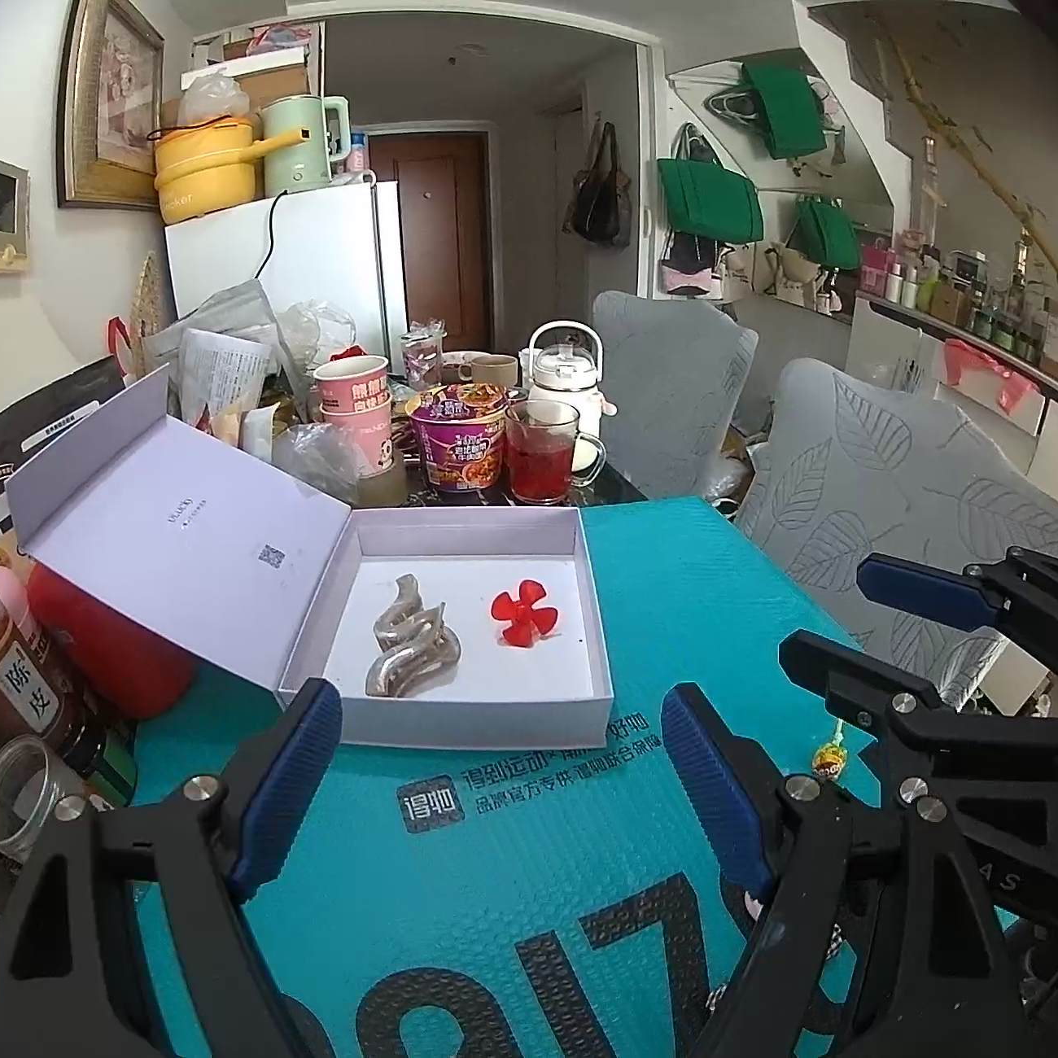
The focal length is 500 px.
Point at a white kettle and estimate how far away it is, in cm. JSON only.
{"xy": [560, 373], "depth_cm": 57.8}
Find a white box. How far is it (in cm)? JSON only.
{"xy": [207, 545], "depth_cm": 33.8}
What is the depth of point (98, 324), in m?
0.58
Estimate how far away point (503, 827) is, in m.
0.28
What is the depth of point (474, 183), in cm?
310.3
